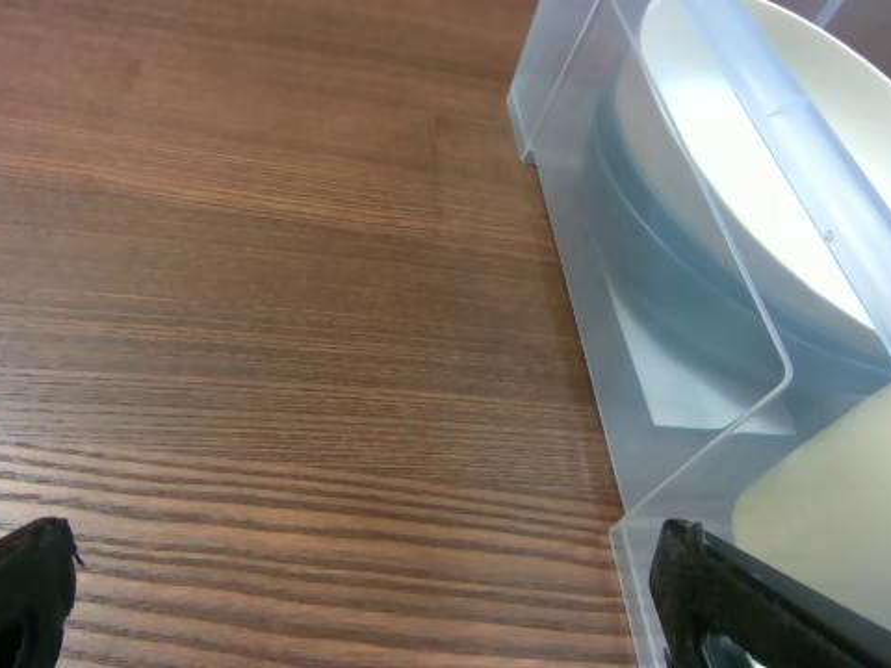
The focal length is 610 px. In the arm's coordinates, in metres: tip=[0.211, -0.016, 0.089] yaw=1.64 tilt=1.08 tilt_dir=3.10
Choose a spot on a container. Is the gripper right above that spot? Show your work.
Container: pixel (763, 444)
Spot straight below the gripper: (295, 643)
Error right in the image ≈ 0.169 m
Error up in the image ≈ 0.070 m
Image right, in the arm's axes = (cos(yaw), sin(yaw)) = (cos(1.64), sin(1.64)) = (-0.069, 0.998)
Image up, in the arm's axes = (-sin(yaw), cos(yaw)) = (-0.998, -0.069)
Move = error right × image right + error up × image up = 0.169 × (-0.069, 0.998) + 0.070 × (-0.998, -0.069) = (-0.082, 0.164) m
Target = tip + move = (0.211, -0.016) + (-0.082, 0.164) = (0.129, 0.148) m
Length of the move = √((-0.082)² + 0.164²) = 0.183 m
Lined up (within 0.02 m)? 0.183 ≥ 0.02, so no
